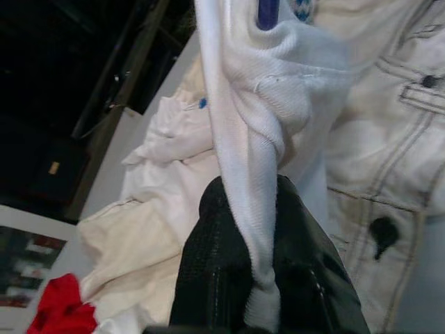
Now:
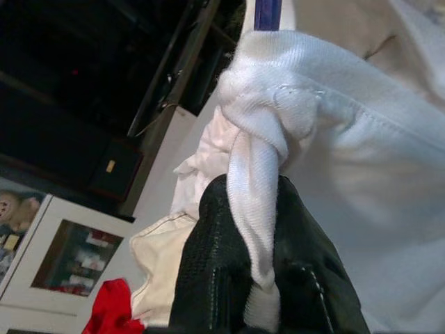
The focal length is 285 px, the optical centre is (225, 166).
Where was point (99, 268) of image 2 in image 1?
[41, 275]
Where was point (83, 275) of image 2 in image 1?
[22, 286]
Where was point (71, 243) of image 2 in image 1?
[9, 252]
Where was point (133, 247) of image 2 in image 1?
[81, 231]
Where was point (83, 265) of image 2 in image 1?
[22, 275]
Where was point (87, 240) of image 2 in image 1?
[29, 247]
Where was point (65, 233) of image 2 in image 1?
[2, 241]
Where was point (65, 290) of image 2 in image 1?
[2, 303]
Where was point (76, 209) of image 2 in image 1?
[14, 213]
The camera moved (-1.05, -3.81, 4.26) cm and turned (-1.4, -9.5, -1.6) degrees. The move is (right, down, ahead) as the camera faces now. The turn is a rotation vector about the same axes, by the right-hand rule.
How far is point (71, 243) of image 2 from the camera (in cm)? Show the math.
In image 1: (9, 252)
Lens distortion: small
Without the rotation = (9, 252) rotated by (1.4, 9.5, 1.6) degrees = (75, 231)
Parallax in y = 231 - 243 = -12 px
Pixels from centre = 231 - 166 = 65 px
Depth = (focal length × move down - pixels from centre × move ahead) / parallax = (285 × (-3.81) - 65 × 4.26) / (-12) = (-1085.85 - 276.9) / (-12) = -1362.75 / (-12) = 113.6 cm
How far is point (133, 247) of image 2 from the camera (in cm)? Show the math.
In image 1: (81, 231)
Lens distortion: small
Without the rotation = (81, 231) rotated by (1.4, 9.5, 1.6) degrees = (135, 217)
Parallax in y = 217 - 247 = -30 px
Pixels from centre = 217 - 166 = 51 px
Depth = (focal length × move down - pixels from centre × move ahead) / parallax = (285 × (-3.81) - 51 × 4.26) / (-30) = (-1085.85 - 217.26) / (-30) = -1303.11 / (-30) = 43.4 cm
